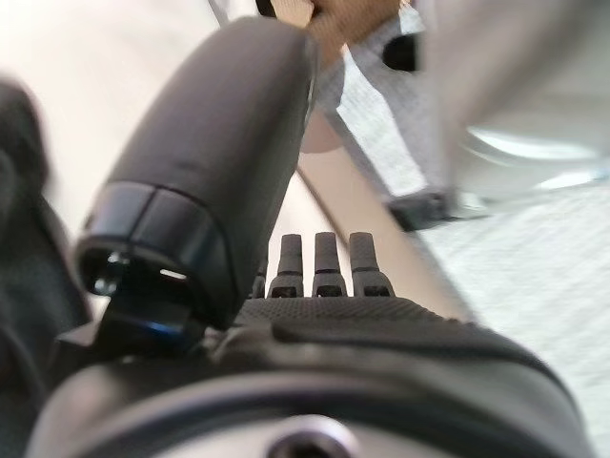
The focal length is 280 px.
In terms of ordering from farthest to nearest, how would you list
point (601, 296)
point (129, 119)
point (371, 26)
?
point (371, 26), point (601, 296), point (129, 119)

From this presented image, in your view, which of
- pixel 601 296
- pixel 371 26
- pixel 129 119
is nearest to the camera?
pixel 129 119

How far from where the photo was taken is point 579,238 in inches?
18.33

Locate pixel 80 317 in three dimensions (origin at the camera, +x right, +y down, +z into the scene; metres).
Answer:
(-0.153, 0.068, 0.219)

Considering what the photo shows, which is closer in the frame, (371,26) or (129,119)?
(129,119)

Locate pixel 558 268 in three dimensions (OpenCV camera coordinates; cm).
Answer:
(45.8, 6.8, 47.4)

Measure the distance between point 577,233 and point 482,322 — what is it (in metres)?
0.209

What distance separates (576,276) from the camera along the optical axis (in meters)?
0.466

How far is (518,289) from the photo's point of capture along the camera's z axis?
1.606ft

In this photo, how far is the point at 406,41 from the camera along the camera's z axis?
0.601 metres

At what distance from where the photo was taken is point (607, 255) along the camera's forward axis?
45.4cm

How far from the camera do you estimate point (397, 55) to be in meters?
0.603

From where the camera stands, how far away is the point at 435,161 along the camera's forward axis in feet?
1.797

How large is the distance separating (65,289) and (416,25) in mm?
781

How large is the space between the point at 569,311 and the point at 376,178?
0.387 meters

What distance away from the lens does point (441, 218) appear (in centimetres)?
52.3

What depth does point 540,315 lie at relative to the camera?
480 mm

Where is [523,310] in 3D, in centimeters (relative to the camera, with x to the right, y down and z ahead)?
(41.0, 14.1, 48.7)

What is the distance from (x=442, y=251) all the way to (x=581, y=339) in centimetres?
25.4

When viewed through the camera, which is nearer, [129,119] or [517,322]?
[129,119]

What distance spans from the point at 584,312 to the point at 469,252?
195mm

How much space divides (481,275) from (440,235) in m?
0.094
